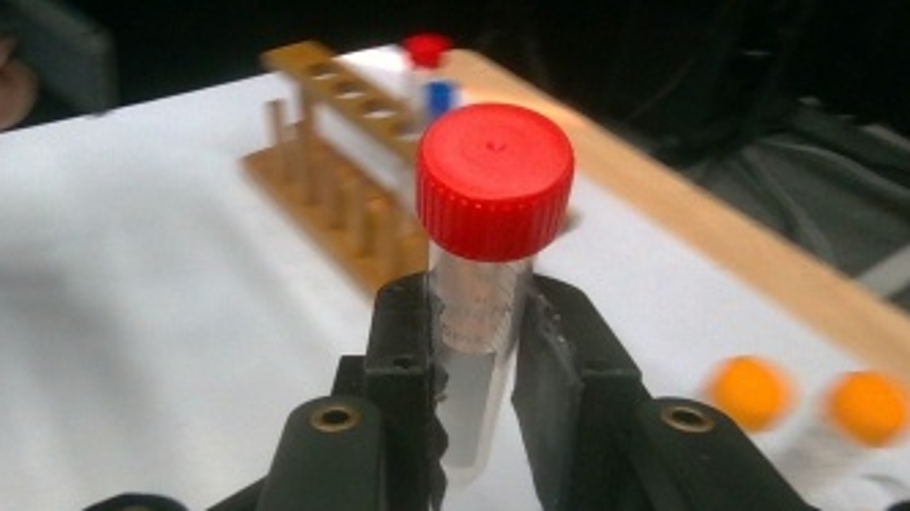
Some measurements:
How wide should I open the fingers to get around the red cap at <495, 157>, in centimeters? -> 1.6 centimeters
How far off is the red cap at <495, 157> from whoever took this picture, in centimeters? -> 6.3 centimeters
